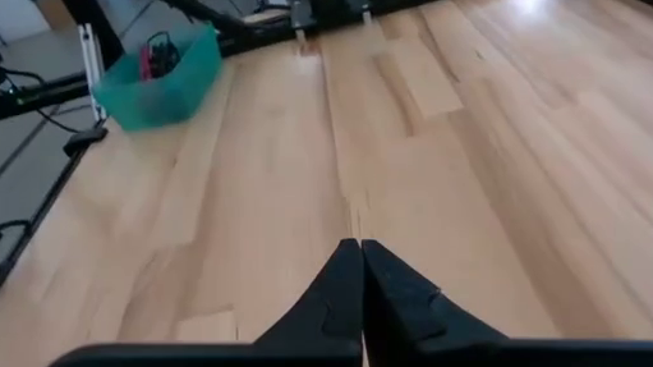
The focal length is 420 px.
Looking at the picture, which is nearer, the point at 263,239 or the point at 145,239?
the point at 263,239

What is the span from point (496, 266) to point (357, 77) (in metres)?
0.318

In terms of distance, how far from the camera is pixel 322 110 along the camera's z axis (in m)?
0.484

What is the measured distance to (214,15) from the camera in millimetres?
660

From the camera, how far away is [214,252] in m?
0.352

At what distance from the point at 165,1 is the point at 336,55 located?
29.2 centimetres

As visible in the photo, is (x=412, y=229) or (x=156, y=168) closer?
(x=412, y=229)

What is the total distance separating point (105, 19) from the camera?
647mm

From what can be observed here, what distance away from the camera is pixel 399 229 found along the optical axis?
323mm

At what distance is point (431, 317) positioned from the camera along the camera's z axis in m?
0.065

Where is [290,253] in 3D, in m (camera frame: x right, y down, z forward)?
(-0.029, 0.056, 0.331)

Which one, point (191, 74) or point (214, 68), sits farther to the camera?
point (214, 68)

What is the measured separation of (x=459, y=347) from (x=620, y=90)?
431 mm

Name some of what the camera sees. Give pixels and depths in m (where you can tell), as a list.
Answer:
- tray (179, 79): 0.519 m
- cables (156, 51)

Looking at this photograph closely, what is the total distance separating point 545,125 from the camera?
1.221ft

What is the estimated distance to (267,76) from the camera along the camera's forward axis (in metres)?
0.589

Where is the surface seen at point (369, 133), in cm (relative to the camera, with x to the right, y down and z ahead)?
(4.4, -5.1, 42.6)

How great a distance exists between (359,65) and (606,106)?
0.932 feet
